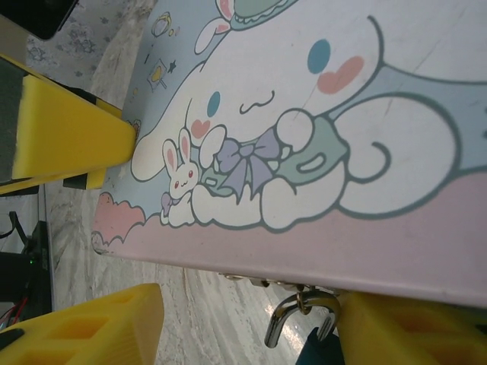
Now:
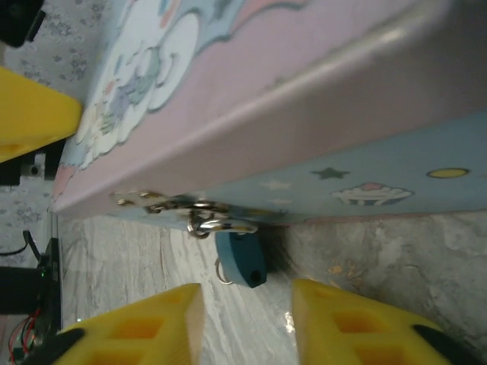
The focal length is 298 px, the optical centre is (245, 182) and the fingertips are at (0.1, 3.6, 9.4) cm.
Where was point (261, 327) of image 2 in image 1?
out of view
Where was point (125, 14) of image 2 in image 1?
[212, 40]
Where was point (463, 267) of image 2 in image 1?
out of view
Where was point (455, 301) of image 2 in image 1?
out of view
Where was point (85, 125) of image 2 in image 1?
[153, 161]
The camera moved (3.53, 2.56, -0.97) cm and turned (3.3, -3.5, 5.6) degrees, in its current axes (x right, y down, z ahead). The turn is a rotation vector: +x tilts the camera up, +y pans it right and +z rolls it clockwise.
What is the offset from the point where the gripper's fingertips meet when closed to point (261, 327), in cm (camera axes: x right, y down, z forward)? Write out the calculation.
Same point in image 1: out of view, so can't triangulate
Depth ≈ 11.8 cm
Right of the camera = (x - centre x) × depth / focal length = (261 - 245) × 11.8 / 298 = 0.6 cm
Down from the camera = (y - centre y) × depth / focal length = (327 - 182) × 11.8 / 298 = 5.7 cm
Offset = (right, down, depth) - fingertips = (0.6, 5.7, 11.8) - (0.1, 3.6, 9.4) = (0.5, 2.1, 2.4) cm
Between the fingers? no
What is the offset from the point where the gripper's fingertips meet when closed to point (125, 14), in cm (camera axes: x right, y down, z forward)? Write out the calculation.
Same point in image 1: (212, 40)
Lens distortion: small
Without the rotation = (212, 40) rotated by (-3.3, 3.5, -5.6) degrees = (218, 64)
Parallax in x = 218 - 125 = 93 px
Pixels from centre = 218 - 245 = -27 px
Depth = (focal length × move right - pixels from centre × move ahead) / parallax = (298 × 3.53 - (-27) × (-0.97)) / 93 = (1051.94 - 26.19) / 93 = 1025.75 / 93 = 11.0 cm
Right of the camera = (x - centre x) × depth / focal length = (125 - 245) × 11.0 / 298 = -4.4 cm
Down from the camera = (y - centre y) × depth / focal length = (14 - 182) × 11.0 / 298 = -6.2 cm
Offset = (right, down, depth) - fingertips = (-4.4, -6.2, 11.0) - (0.1, 3.6, 9.4) = (-4.5, -9.8, 1.6) cm
Between the fingers? no
